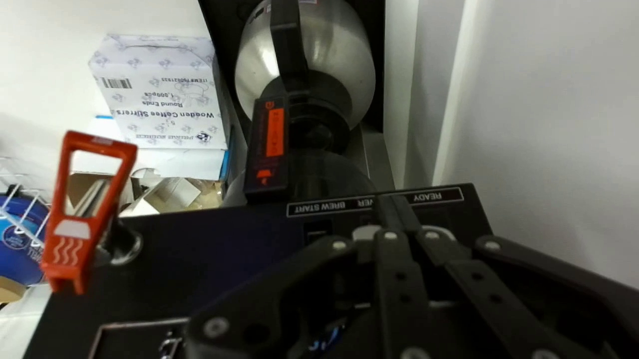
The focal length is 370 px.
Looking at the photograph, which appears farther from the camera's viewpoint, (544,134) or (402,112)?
(402,112)

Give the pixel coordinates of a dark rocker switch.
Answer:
[317, 233]

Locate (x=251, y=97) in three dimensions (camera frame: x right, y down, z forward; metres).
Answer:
(-0.079, -0.092, 0.405)

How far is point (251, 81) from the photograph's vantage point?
39.7 centimetres

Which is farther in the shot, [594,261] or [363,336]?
[594,261]

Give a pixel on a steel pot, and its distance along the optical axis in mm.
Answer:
[330, 45], 388 mm

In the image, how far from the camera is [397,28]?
0.481 m

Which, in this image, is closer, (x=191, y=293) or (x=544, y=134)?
(x=191, y=293)

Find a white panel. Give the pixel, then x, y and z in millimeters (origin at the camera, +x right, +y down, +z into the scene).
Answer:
[539, 129], at (148, -35, 250)

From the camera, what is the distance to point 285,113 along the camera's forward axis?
0.234m

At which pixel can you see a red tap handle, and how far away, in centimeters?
(75, 244), 14.2 centimeters

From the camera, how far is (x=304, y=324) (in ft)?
0.349

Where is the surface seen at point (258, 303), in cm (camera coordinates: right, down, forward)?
(-1.6, 3.1, 9.3)

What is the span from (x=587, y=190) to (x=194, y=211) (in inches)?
8.83

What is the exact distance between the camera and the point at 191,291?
170 millimetres

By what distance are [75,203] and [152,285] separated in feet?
1.508

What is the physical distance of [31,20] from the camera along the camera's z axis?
0.452 meters

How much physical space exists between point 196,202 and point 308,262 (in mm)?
618

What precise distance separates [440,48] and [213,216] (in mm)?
315

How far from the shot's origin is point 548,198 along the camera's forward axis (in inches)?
10.05

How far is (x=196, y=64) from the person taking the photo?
43.8 cm
